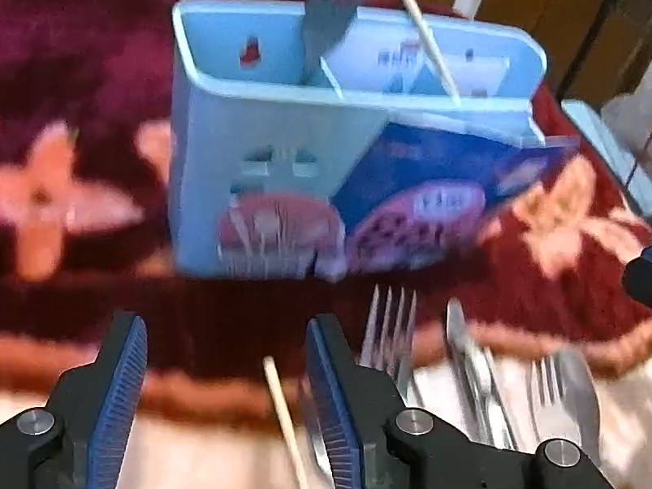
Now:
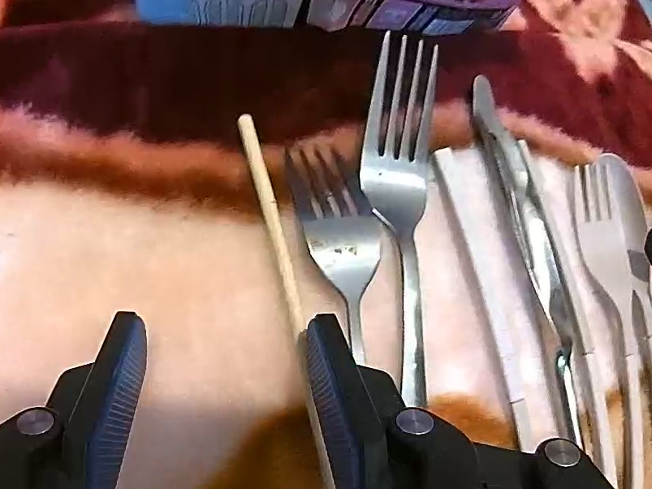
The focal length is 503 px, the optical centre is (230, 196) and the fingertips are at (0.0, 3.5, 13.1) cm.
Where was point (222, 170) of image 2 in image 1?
[253, 402]
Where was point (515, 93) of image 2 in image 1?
[484, 307]
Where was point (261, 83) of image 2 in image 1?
[280, 331]
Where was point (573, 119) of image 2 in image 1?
[535, 316]
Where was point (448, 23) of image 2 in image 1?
[429, 256]
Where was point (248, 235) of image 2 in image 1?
[273, 451]
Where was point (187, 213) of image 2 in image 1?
[228, 437]
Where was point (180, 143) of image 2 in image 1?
[221, 382]
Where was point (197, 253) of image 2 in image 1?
[234, 465]
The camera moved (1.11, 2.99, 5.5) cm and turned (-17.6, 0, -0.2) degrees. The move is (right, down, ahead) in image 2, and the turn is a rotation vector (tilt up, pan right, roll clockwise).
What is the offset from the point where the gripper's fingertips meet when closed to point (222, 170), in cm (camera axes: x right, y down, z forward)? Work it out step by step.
Same point in image 1: (253, 402)
Lens distortion: too large to triangulate
Estimated depth ≈ 15.3 cm
Right of the camera = (x - centre x) · depth / focal length = (222 - 230) · 15.3 / 503 = -0.2 cm
Down from the camera = (y - centre y) · depth / focal length = (170 - 196) · 15.3 / 503 = -0.8 cm
Offset = (right, down, depth) - fingertips = (-0.2, -0.8, 15.3) - (0.0, 3.5, 13.1) = (-0.2, -4.3, 2.2) cm
Between the fingers? no
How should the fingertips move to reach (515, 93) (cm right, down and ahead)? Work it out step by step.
Same point in image 1: (484, 307)
Lens distortion: too large to triangulate
Estimated depth ≈ 19.3 cm
Right of the camera ≈ 12.6 cm
Down from the camera ≈ -4.5 cm
Offset = (right, down, depth) - fingertips = (12.6, -4.5, 19.3) - (0.0, 3.5, 13.1) = (12.6, -8.0, 6.2) cm
Between the fingers? no
